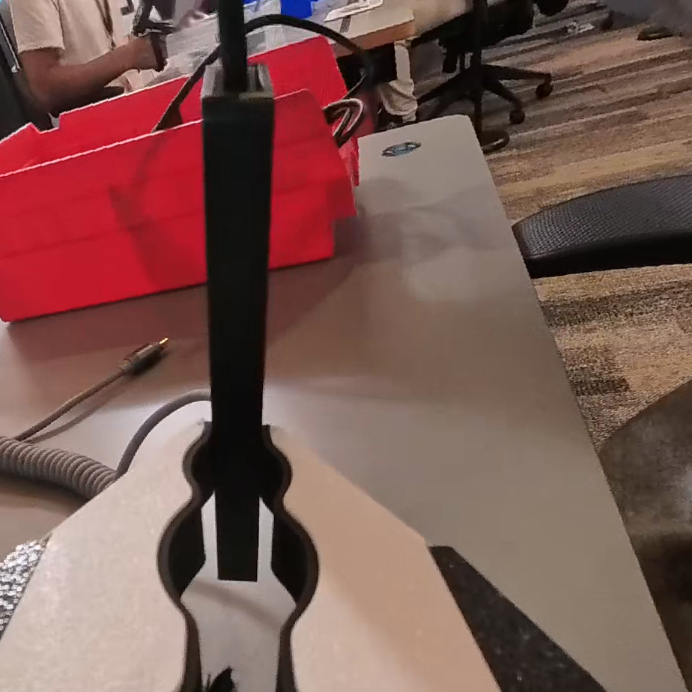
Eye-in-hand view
1. Tell me the distance from the camera to the long flat black hub @ [238, 275]. [cm] Return JSON.
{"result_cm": 10.7}
2. Tell me the distance from the camera to the red bin @ [141, 222]. [cm] Return JSON.
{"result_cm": 41.6}
3. Tell me the distance from the camera to pixel [632, 595]. [cm] Return JSON.
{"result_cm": 18.3}
4. Tell me the distance from the camera to the metal plug @ [141, 357]. [cm] Return JSON.
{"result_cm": 34.7}
5. Tell me the distance from the camera to pixel [158, 609]. [cm] Return JSON.
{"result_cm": 7.3}
